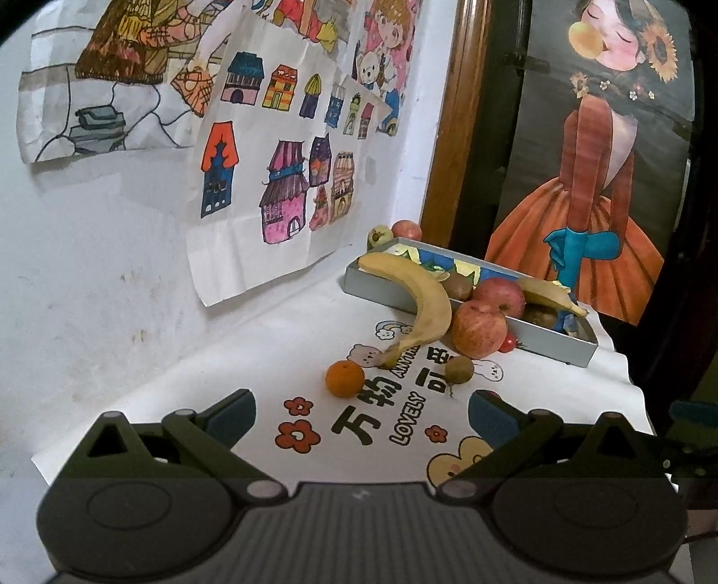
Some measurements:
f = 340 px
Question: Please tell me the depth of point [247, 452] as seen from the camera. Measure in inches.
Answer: Approximately 7.7 inches.

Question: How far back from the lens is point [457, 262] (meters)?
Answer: Close to 0.620 meters.

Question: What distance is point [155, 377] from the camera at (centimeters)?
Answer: 23.1 centimeters, roughly.

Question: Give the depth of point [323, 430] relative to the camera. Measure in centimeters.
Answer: Roughly 22.8 centimeters.

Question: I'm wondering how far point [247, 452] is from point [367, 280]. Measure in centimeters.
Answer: Somewhere around 28.1 centimeters.

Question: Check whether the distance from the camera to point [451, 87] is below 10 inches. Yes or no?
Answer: no

